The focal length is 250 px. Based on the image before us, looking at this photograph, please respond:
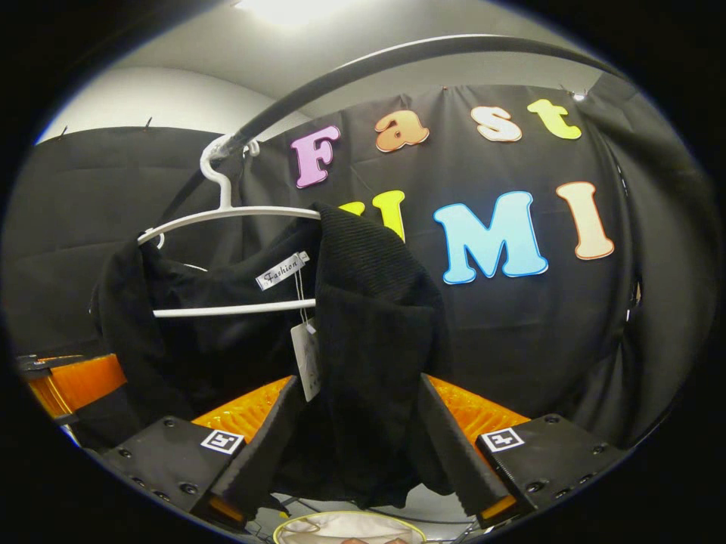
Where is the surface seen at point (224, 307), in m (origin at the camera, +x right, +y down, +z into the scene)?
(-0.132, 0.038, 0.201)

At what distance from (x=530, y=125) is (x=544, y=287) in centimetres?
74.4

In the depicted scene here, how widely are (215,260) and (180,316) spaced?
1065 millimetres

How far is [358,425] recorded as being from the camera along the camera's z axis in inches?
7.81

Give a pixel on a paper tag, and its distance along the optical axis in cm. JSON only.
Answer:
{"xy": [305, 355], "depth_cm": 21.7}

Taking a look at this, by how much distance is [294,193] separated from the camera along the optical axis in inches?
42.50

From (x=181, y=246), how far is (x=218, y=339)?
1276mm

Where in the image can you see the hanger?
[226,196]

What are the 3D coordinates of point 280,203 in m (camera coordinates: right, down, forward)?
(-0.402, -0.381, 1.089)

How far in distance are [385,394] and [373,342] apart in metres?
0.063

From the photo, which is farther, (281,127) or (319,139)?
(281,127)

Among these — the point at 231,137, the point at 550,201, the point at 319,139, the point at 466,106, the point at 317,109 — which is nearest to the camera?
the point at 231,137

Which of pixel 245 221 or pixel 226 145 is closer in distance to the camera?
pixel 226 145

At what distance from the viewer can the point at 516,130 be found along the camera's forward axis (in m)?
0.657

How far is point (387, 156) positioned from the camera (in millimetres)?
941

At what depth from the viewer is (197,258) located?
1.097 meters

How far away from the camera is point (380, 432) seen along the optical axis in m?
0.198

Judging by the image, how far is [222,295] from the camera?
219 mm

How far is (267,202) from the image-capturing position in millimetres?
1104

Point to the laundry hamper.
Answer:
(349, 523)
